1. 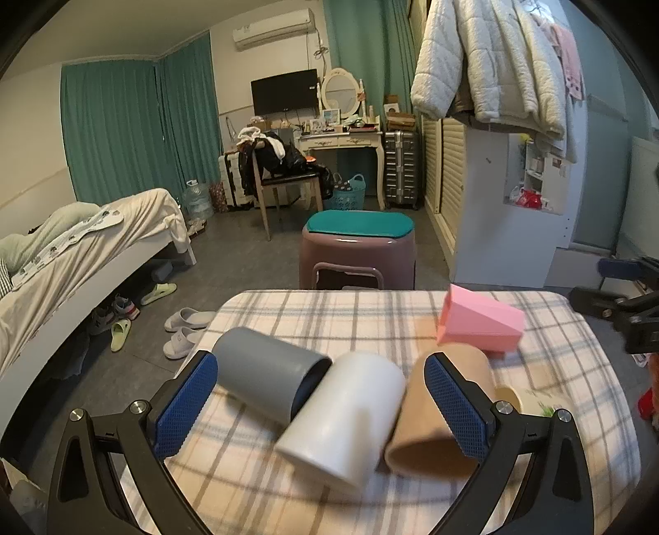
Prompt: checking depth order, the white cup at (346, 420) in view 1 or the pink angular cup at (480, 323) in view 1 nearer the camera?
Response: The white cup

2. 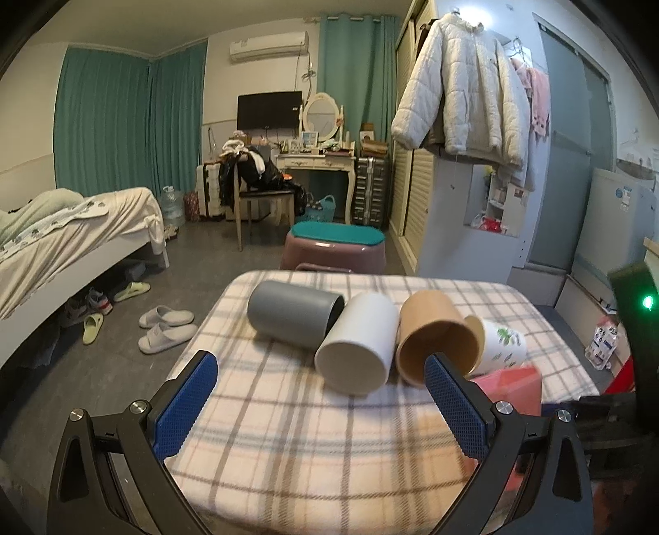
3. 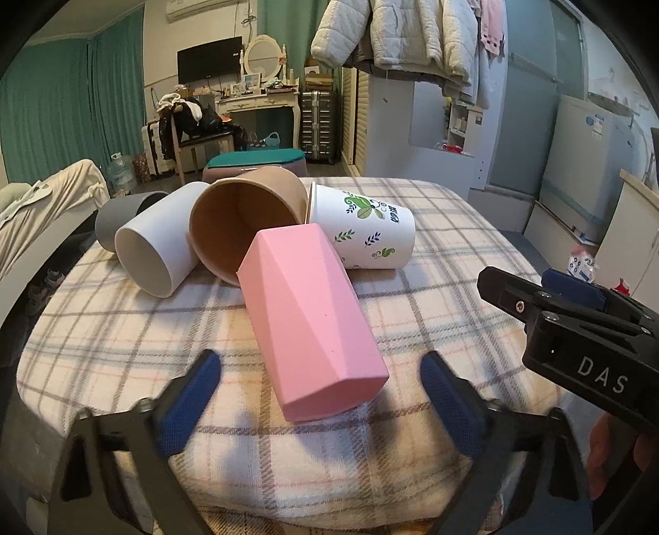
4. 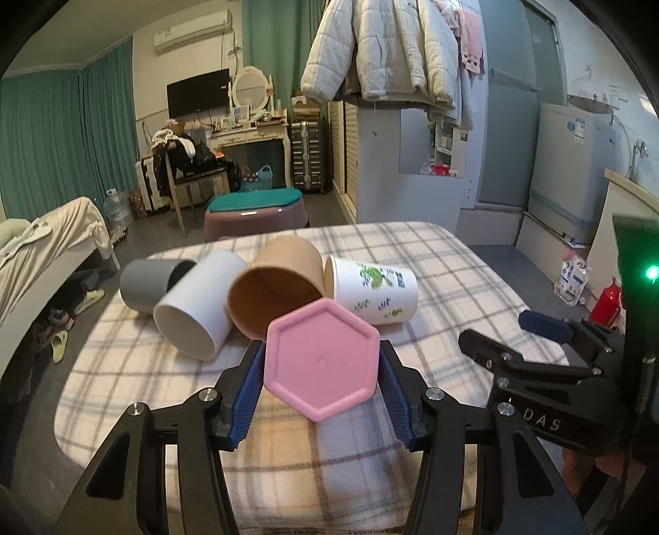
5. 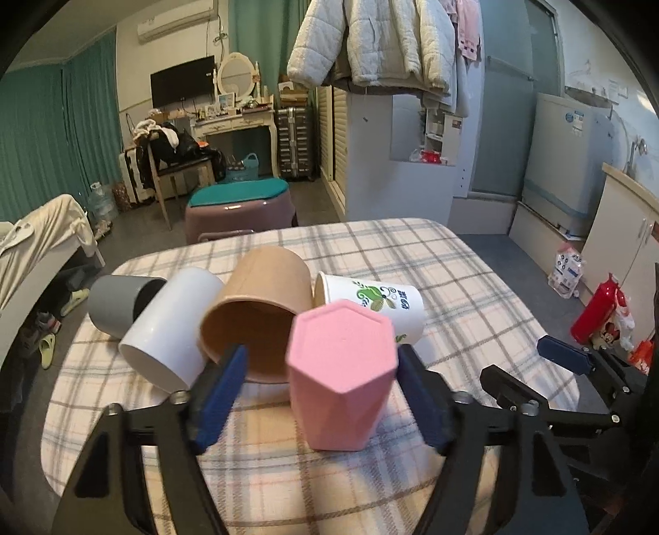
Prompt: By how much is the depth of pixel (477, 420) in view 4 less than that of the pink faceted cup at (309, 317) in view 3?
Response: 43 millimeters

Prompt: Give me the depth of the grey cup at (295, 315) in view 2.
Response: 266 millimeters

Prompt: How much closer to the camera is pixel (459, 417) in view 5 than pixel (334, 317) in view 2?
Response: 215 millimeters

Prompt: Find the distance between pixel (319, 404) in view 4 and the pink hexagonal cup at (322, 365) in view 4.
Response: 16 millimeters

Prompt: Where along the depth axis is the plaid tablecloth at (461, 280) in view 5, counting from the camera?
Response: 283 millimeters

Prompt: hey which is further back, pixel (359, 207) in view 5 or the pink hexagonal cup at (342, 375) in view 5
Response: Pixel (359, 207) in view 5

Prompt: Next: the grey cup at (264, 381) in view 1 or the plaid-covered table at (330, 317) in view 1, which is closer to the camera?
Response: The grey cup

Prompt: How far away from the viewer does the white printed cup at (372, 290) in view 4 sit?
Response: 211 millimeters

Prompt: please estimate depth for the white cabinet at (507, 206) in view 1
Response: 876 millimeters

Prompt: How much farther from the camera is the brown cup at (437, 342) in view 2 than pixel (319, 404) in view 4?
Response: 196 millimeters

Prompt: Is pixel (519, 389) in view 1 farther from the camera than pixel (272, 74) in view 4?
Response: Nope

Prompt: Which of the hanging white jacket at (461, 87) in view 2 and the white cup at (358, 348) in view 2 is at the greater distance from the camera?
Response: The hanging white jacket

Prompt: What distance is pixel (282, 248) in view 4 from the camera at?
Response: 228 millimeters

